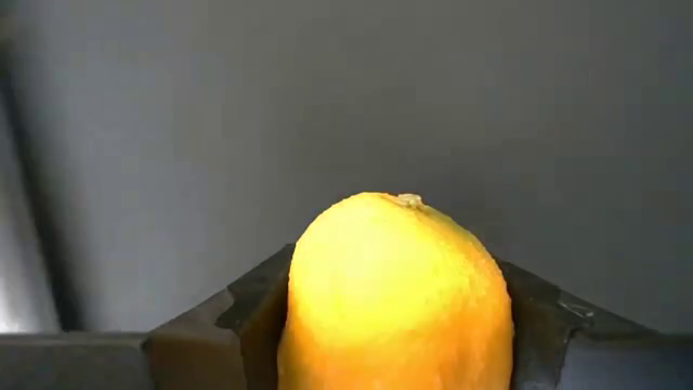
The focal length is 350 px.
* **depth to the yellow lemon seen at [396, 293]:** 6.4 cm
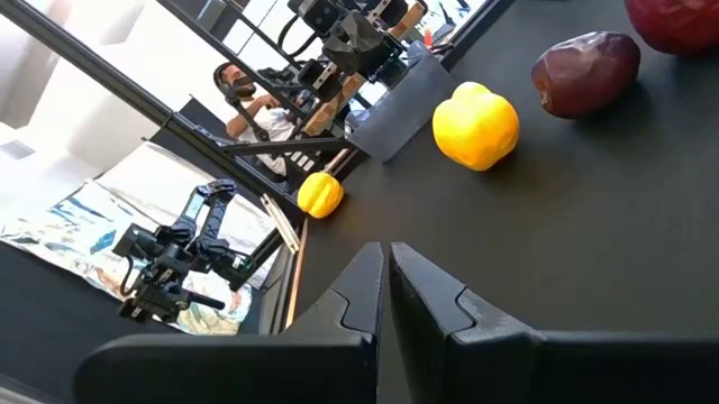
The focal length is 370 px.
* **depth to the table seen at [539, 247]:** 26.1 cm
